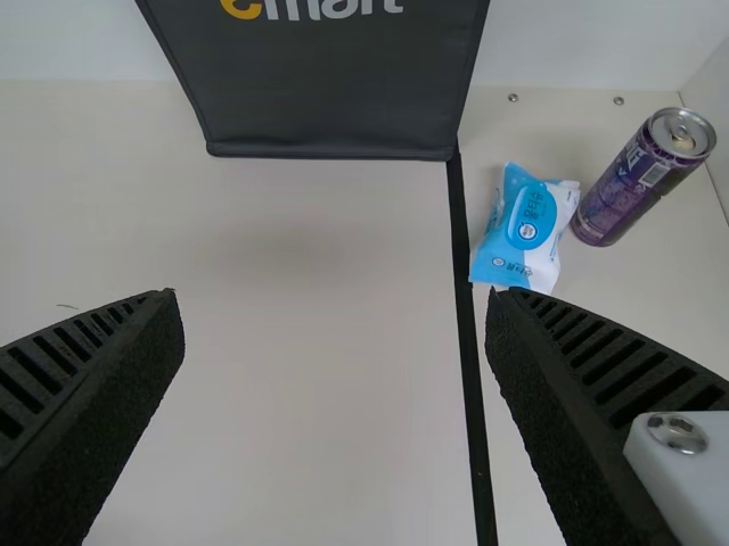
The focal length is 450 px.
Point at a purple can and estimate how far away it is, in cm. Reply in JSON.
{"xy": [640, 180], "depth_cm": 39.1}
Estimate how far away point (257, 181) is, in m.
0.523
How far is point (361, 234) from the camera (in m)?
0.494
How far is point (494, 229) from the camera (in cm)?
44.8
